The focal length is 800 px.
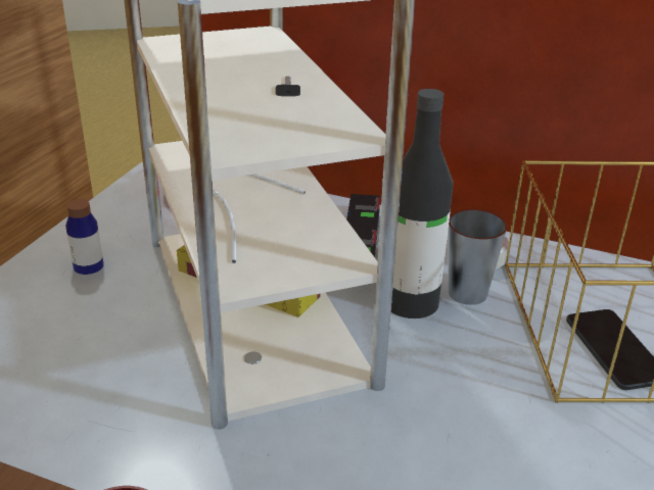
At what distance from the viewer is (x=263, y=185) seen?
1.020 meters

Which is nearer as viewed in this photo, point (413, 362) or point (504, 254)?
point (413, 362)

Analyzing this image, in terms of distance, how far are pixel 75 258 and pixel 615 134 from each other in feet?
2.799

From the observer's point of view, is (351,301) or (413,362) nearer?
(413,362)

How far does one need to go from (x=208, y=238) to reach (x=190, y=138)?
10.2 centimetres

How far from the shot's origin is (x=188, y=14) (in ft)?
2.084

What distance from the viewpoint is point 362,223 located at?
3.908 feet

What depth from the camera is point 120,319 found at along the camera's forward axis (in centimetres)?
104.4

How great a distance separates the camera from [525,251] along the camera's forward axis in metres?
1.202

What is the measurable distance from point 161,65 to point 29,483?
2.139 feet

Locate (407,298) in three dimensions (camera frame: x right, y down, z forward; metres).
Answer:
(0.105, 0.070, 1.041)

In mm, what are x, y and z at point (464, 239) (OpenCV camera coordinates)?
(176, -7, 1024)

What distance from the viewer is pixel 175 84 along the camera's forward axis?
897 mm

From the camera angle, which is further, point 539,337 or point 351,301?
point 351,301

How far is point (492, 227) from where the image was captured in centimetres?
107.6

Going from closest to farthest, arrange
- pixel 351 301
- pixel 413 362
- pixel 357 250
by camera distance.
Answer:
1. pixel 357 250
2. pixel 413 362
3. pixel 351 301

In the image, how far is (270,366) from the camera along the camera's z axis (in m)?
0.954

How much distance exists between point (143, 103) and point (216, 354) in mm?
411

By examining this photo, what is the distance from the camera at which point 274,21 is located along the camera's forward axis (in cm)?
107.6

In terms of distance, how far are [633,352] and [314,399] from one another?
405mm

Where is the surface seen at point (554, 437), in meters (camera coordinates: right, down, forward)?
(0.251, 0.213, 0.881)

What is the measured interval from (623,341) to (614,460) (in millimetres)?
204

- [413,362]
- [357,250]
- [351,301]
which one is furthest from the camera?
[351,301]
